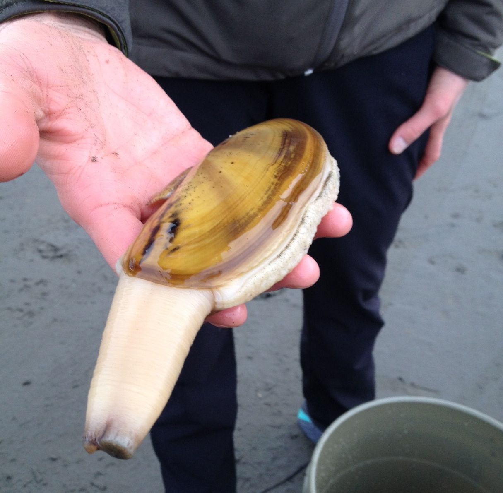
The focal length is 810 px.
[INFO] the blue shoe at 309,425 compared to the pant leg at 372,208, nearer: The pant leg
